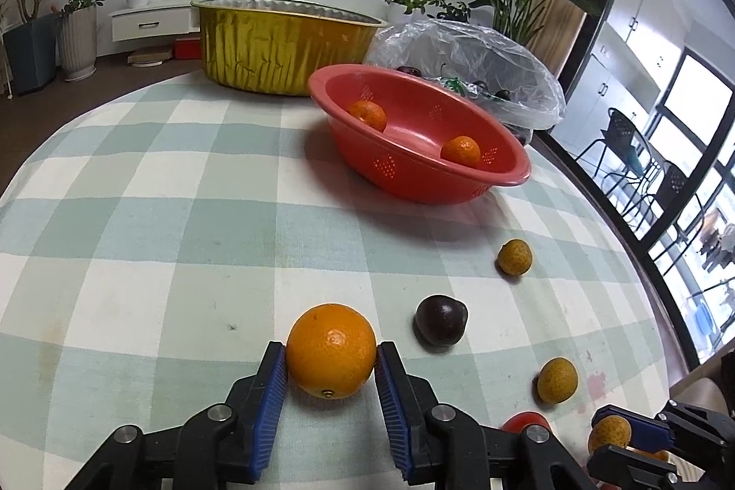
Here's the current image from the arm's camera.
width of the orange at (330, 346)?
~33 millimetres
Would you say the red bowl at (424, 115) or the orange at (330, 346) is farther from the camera?
the red bowl
What's the camera depth reading for the green-and-white checked cloth at (166, 236)?
~167 millimetres
